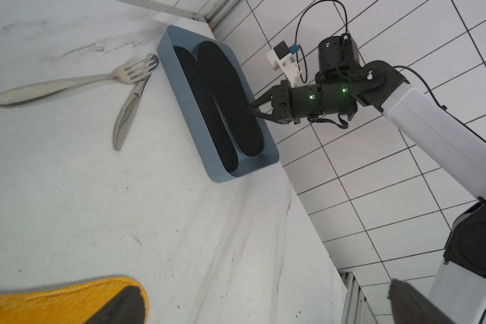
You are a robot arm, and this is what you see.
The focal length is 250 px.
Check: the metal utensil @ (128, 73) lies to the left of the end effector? Yes
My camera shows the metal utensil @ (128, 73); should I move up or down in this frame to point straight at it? Up
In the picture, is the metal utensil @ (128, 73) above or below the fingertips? Above
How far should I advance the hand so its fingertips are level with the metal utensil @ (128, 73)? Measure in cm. Around 31.0 cm
